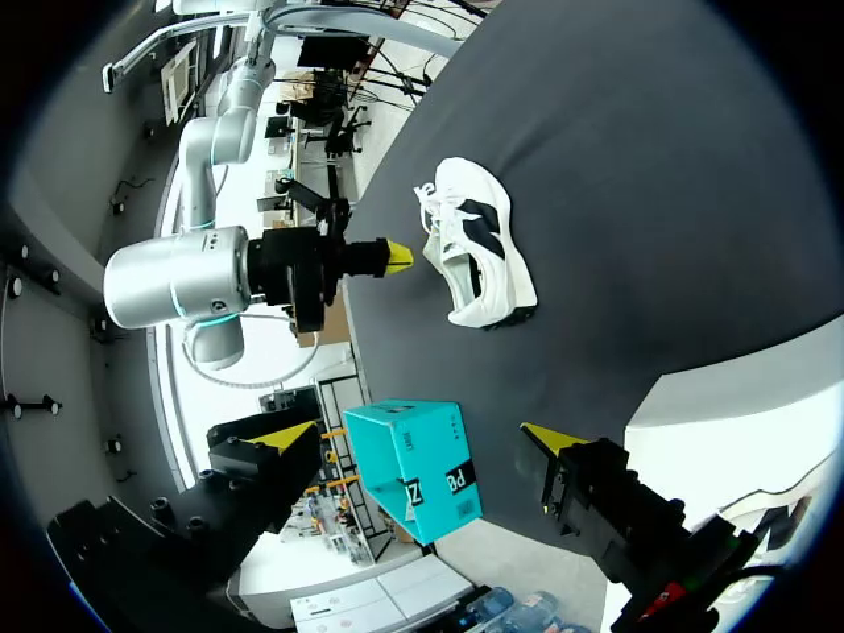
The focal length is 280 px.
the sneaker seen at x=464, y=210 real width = 5.0 in.
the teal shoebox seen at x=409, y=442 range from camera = 19.0 in.
